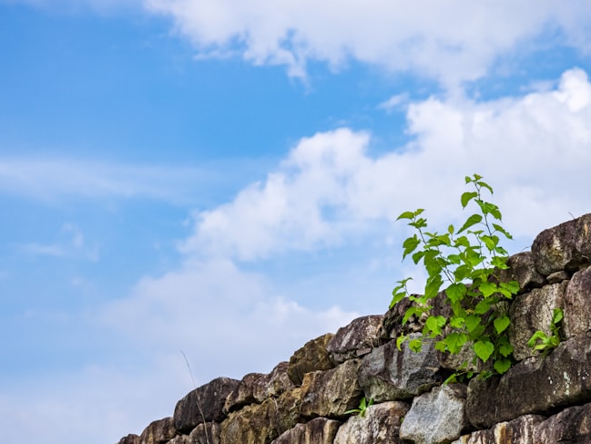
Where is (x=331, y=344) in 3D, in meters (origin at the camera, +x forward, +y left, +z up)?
(9.06, -0.27, -0.92)

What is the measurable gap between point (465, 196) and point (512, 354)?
38.9 inches

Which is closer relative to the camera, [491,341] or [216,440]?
[491,341]

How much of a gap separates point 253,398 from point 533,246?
3619 mm

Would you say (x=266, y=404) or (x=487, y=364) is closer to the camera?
(x=487, y=364)

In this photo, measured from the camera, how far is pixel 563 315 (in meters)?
6.86

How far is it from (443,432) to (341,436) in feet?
3.95

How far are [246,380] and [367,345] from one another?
1910mm

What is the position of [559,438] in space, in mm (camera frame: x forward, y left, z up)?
(6517, -1437, -1180)

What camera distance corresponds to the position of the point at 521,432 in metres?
6.84

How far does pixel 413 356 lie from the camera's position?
8063 mm

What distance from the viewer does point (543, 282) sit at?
712 cm

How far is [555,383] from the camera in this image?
22.1 feet

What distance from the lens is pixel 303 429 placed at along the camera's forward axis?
8999 mm

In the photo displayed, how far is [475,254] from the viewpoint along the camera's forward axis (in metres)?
7.31

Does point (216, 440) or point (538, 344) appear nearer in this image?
point (538, 344)

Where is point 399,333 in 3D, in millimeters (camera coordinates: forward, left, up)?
(8303, -716, -766)

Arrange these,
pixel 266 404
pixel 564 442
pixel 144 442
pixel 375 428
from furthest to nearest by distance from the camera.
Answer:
pixel 144 442, pixel 266 404, pixel 375 428, pixel 564 442

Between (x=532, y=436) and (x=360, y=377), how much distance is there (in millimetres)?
1969

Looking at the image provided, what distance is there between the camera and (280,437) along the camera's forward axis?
9.35m

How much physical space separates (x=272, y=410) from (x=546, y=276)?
10.6 feet

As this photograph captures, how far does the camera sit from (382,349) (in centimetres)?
837

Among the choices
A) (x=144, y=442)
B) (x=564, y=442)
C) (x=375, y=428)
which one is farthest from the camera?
(x=144, y=442)
